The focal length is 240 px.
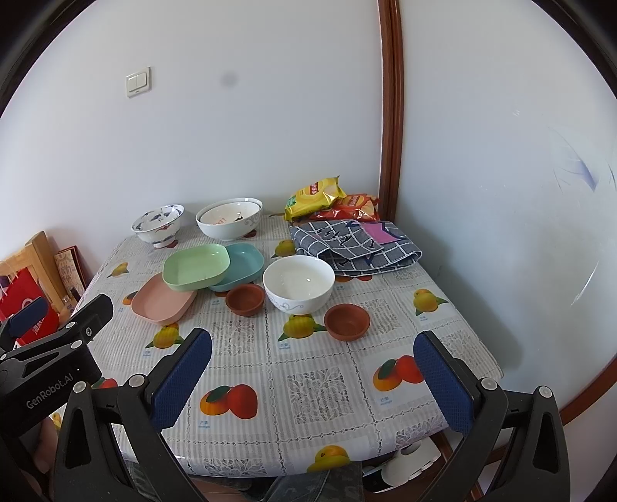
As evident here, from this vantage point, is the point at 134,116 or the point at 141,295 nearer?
the point at 141,295

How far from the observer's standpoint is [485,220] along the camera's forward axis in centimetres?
42.5

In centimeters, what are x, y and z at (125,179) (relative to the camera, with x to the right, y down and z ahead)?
(-64.0, -28.5, 58.3)

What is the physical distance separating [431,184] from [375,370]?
533mm

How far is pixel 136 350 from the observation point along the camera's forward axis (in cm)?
31.8

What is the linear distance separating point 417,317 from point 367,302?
0.316 feet

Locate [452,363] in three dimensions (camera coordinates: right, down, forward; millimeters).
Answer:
(55, 39, 77)

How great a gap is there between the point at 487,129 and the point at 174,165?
861mm

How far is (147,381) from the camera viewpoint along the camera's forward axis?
63 millimetres

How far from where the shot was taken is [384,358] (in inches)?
12.95

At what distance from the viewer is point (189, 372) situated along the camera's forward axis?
0.082 meters

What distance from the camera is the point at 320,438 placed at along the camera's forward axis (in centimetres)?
23.4

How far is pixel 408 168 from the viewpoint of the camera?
686 millimetres

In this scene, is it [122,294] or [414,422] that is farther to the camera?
[122,294]

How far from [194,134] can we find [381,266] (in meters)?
0.652

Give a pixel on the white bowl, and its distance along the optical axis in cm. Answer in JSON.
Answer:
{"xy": [299, 284], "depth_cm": 44.3}

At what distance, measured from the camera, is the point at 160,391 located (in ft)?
0.201

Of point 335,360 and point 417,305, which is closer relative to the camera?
point 335,360
